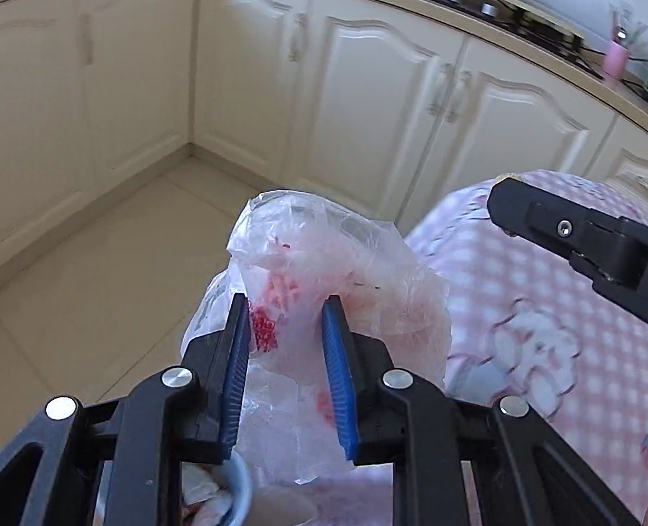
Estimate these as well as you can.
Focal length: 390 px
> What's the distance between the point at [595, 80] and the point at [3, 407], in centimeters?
That's roughly 158.5 cm.
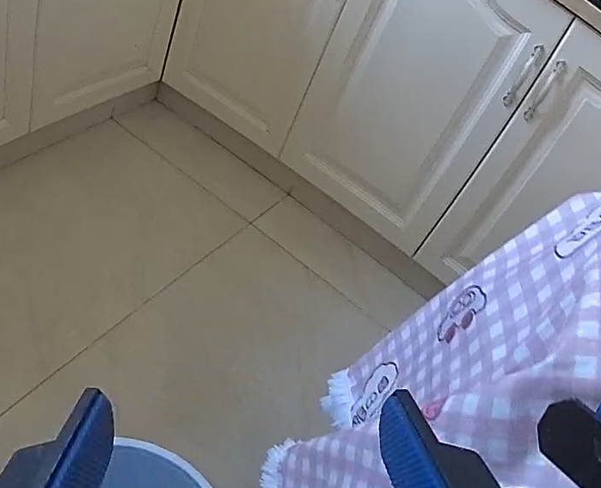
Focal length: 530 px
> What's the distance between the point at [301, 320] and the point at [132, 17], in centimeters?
That's roughly 78.6 cm.
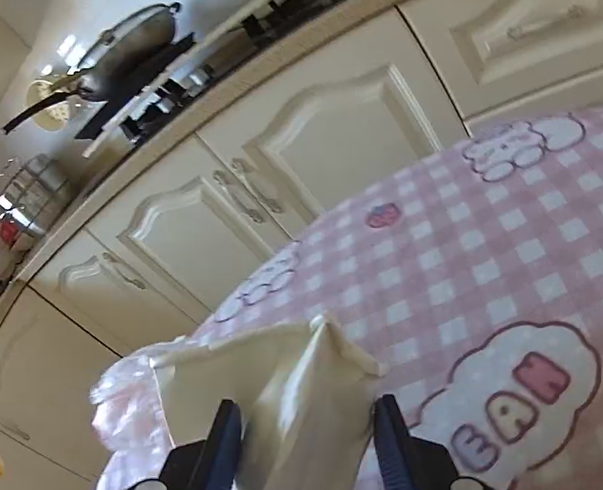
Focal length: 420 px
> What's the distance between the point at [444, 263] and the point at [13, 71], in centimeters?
That's roughly 163.9 cm.
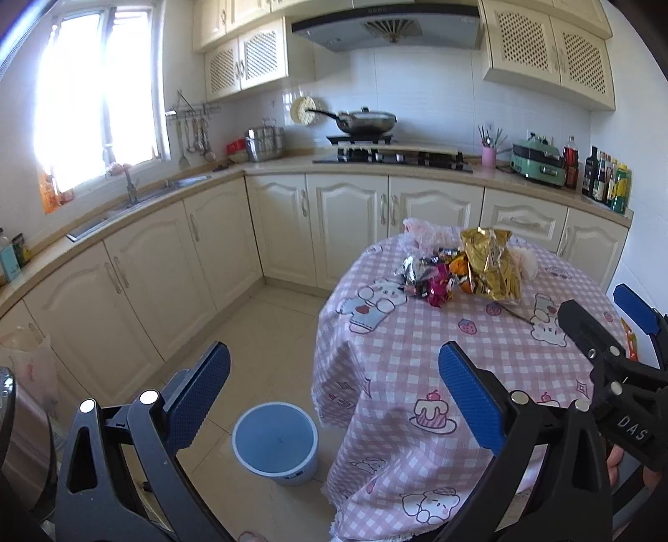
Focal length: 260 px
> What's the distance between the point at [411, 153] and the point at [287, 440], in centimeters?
That's roughly 141.9 cm.
